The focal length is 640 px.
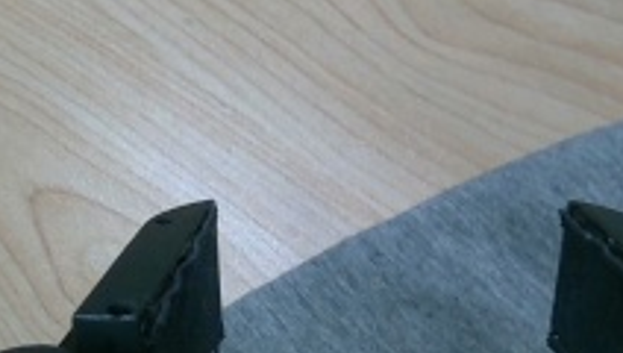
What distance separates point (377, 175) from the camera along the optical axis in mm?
146

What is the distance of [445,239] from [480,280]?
11 mm

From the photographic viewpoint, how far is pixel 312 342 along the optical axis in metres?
0.124

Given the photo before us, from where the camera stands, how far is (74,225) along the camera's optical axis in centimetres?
14.7

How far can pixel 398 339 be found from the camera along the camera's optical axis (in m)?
0.123

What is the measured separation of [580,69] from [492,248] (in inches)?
2.25

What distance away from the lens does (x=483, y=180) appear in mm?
136

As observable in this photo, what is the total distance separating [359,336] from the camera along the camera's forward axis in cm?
12.4

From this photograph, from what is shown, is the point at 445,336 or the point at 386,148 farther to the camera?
the point at 386,148

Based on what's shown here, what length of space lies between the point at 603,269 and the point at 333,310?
5.8 centimetres

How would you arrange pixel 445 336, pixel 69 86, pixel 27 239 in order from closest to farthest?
pixel 445 336 < pixel 27 239 < pixel 69 86

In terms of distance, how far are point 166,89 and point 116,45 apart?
0.021 m

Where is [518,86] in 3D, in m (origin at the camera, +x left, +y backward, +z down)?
(-0.051, -0.155, -0.022)

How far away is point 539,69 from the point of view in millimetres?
157

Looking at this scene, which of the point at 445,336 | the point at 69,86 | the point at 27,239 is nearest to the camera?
the point at 445,336

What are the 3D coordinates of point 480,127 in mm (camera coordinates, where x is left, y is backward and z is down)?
(-40, -150, -11)

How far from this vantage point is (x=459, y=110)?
0.502 ft

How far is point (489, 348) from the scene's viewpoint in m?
0.121

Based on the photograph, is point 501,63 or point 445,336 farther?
point 501,63

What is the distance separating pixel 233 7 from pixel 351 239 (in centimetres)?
7.7

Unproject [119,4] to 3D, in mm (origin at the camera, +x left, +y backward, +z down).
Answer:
(52, -179, -47)

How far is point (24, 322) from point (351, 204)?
74mm
